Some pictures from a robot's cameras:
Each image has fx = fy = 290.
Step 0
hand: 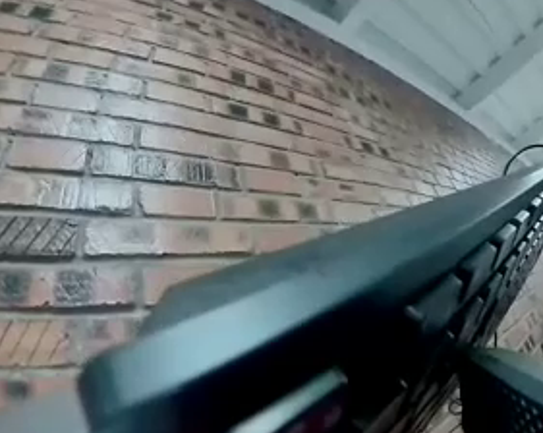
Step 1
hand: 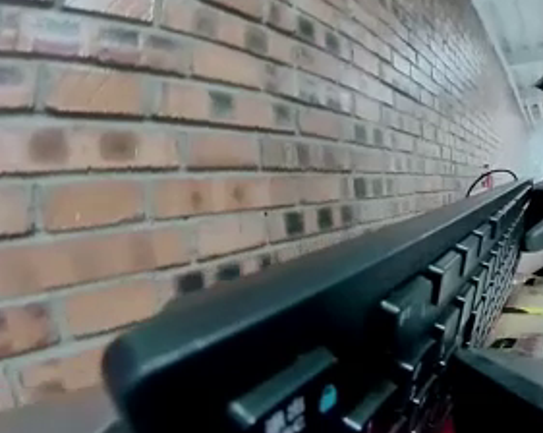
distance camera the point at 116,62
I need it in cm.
32.9

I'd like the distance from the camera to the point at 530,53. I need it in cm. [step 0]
162.7

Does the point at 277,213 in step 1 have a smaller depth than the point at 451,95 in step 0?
yes

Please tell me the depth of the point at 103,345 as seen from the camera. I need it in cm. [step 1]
33.3

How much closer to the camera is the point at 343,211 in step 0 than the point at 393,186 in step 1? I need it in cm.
11.7

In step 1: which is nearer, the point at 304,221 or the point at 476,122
point at 304,221

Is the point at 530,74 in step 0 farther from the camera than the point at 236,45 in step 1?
yes

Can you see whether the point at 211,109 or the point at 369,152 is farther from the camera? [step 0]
point at 369,152

